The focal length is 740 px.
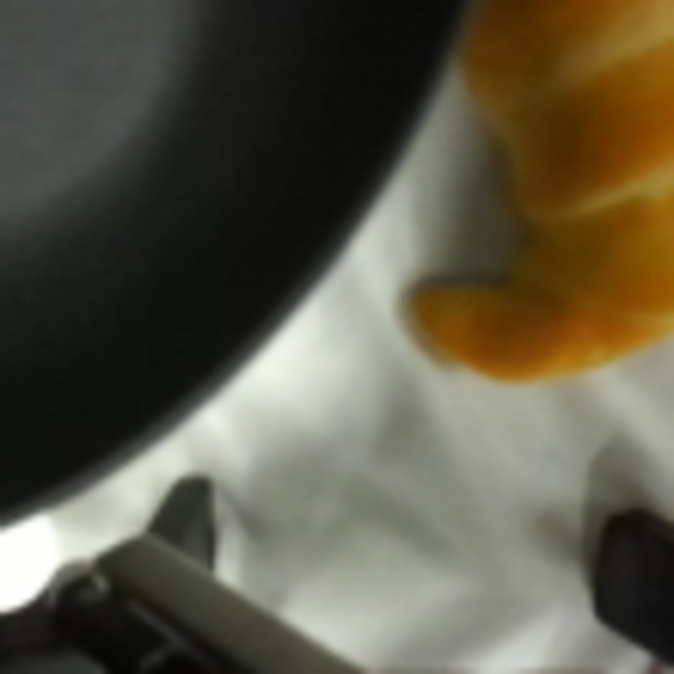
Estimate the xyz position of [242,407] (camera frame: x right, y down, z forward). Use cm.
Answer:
(-1.9, 1.4, 14.7)

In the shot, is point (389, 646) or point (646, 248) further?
point (389, 646)

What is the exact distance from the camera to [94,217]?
0.436 ft

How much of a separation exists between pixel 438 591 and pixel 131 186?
0.334 feet

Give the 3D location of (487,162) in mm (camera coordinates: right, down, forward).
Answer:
(26, -31, 138)

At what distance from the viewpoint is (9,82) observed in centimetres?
13.3

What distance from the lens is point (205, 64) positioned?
0.130 meters

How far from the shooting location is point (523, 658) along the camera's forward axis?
0.509ft

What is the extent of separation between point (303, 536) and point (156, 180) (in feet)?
0.256

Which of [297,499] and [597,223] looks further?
[297,499]

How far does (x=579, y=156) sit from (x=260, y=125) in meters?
0.050

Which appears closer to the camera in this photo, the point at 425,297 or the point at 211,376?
the point at 211,376

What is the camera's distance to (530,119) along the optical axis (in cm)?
12.5

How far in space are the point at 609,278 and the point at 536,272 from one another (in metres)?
0.012

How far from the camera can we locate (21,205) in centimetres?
13.5

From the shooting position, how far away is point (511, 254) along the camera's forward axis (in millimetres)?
140

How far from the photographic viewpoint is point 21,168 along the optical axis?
134mm

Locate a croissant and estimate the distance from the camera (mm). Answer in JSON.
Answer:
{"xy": [621, 168], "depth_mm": 119}
